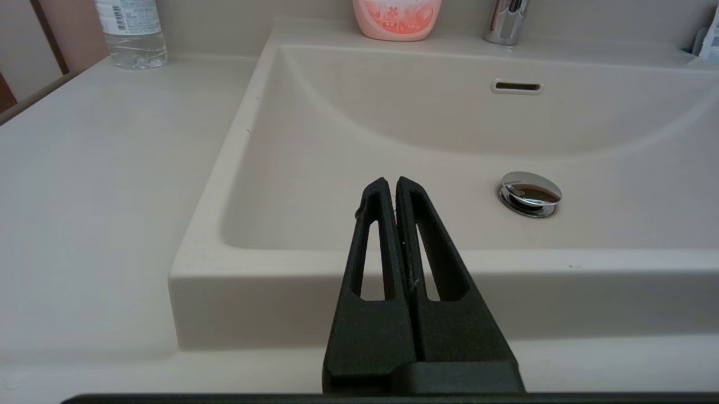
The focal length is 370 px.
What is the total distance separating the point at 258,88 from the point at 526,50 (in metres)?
0.37

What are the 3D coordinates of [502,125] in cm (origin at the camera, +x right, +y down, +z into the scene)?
(18.1, -10.4, 45.8)

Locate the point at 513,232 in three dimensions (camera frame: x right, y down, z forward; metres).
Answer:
(0.158, 0.025, 0.371)

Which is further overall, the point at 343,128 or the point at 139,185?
the point at 343,128

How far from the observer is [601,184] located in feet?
1.43

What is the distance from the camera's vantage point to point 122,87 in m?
0.41

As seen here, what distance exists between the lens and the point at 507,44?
0.47 meters

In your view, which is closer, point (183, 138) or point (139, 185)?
point (139, 185)

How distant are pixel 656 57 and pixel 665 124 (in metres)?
0.10

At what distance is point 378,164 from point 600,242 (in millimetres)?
243

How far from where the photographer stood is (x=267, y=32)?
49.5 cm

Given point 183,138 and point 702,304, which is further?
point 183,138

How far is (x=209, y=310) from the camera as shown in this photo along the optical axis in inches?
6.06

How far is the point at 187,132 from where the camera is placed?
1.127ft

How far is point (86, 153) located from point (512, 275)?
1.128ft

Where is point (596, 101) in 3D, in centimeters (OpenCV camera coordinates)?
(29.9, -13.4, 45.1)

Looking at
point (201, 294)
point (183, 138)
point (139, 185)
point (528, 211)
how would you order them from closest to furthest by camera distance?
point (201, 294), point (139, 185), point (183, 138), point (528, 211)

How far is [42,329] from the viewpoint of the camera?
188mm

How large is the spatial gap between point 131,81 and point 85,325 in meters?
0.33

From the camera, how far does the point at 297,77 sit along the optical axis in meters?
0.41

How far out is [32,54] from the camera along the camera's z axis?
489 mm

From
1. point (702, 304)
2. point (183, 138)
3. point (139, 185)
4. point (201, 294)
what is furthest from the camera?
point (183, 138)

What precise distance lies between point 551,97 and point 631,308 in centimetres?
34.9
